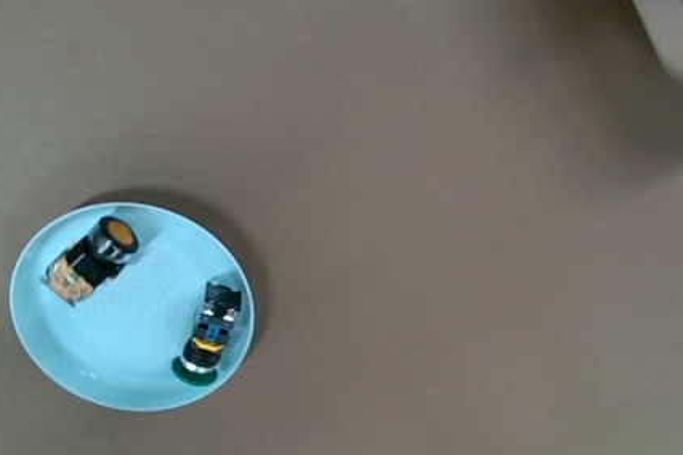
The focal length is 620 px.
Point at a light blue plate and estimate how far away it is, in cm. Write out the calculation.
Location: (109, 348)
Edges: (12, 307), (252, 307)
Span in the image = 252 - 12 = 240 px
True span ≈ 18.4 cm
Depth = focal length * true span / span in the image = 620 * 18.4 / 240 = 47.5 cm
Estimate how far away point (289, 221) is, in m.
0.484
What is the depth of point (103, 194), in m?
0.462
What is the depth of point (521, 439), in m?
0.597
